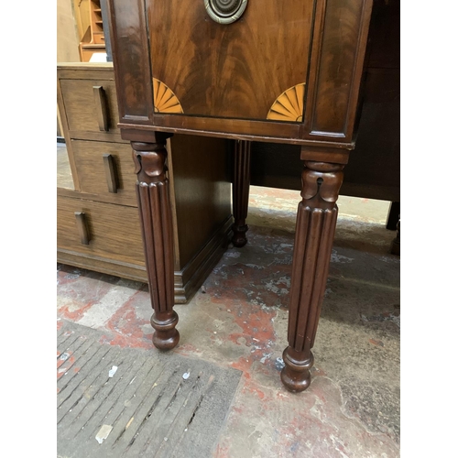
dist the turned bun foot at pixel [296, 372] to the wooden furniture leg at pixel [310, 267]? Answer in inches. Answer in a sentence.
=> A string stretched from the turned bun foot at pixel [296, 372] to the wooden furniture leg at pixel [310, 267] would measure 9.8 inches.
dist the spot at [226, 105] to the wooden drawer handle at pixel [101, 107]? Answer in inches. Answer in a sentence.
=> A string stretched from the spot at [226, 105] to the wooden drawer handle at pixel [101, 107] would measure 16.0 inches.
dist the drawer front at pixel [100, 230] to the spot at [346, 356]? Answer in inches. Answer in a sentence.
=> A string stretched from the drawer front at pixel [100, 230] to the spot at [346, 356] would measure 27.3 inches.
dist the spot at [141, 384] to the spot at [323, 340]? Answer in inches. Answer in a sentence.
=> A string stretched from the spot at [141, 384] to the spot at [323, 340] would measure 16.9 inches.
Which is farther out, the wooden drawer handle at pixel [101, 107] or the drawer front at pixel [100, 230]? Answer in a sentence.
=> In terms of distance to the camera, between the wooden drawer handle at pixel [101, 107] and the drawer front at pixel [100, 230] the larger belongs to the drawer front.
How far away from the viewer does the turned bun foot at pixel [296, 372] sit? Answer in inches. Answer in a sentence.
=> The turned bun foot at pixel [296, 372] sits 36.6 inches from the camera.
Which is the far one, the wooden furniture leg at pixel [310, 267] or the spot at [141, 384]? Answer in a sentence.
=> Of the wooden furniture leg at pixel [310, 267] and the spot at [141, 384], the one with the larger depth is the spot at [141, 384].
